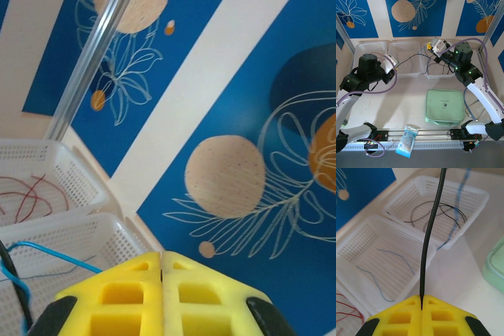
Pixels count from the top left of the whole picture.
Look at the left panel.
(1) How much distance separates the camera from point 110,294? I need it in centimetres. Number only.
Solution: 7.2
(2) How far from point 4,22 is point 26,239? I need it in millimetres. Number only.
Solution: 474
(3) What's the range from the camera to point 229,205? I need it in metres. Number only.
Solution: 0.550
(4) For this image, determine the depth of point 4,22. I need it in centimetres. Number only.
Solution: 59.1
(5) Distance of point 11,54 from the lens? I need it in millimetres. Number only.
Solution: 642
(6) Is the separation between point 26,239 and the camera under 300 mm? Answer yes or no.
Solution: No.
